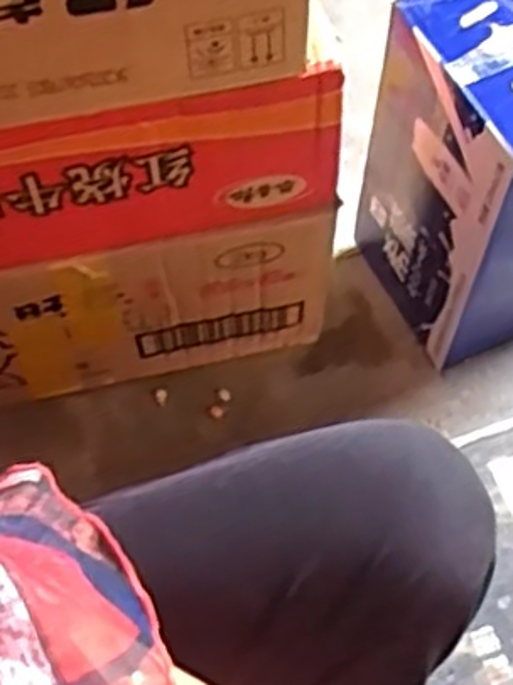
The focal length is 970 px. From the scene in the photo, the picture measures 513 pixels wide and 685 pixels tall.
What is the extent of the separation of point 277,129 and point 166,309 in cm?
20.9

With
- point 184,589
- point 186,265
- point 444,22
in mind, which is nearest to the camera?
point 184,589

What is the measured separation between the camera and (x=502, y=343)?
0.923 meters

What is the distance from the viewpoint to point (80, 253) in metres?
0.731

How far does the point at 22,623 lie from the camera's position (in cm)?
34.0

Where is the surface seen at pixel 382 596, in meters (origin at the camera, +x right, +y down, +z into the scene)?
(0.053, 0.107, 0.408)

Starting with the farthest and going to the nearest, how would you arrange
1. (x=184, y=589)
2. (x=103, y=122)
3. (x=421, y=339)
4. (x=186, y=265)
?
(x=421, y=339) > (x=186, y=265) > (x=103, y=122) > (x=184, y=589)

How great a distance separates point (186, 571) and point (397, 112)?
20.08 inches

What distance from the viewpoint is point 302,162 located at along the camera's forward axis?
0.706 meters

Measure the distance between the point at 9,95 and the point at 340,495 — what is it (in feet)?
1.100

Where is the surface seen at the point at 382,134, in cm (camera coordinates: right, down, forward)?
(11.0, -18.2, 84.3)

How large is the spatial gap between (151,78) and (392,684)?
1.246 ft

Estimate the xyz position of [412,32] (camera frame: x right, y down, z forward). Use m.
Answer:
(0.115, -0.229, 0.709)

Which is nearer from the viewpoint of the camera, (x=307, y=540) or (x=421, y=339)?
(x=307, y=540)

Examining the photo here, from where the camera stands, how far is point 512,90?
672mm

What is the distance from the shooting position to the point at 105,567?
39.6 cm

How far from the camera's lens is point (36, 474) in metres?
0.429

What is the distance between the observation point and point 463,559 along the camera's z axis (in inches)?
16.64

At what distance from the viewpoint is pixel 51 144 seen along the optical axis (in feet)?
2.075

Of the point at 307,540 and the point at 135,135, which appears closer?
the point at 307,540

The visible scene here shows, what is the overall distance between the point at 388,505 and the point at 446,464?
0.115 ft

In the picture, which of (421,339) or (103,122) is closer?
(103,122)

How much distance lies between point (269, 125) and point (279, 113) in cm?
1.2
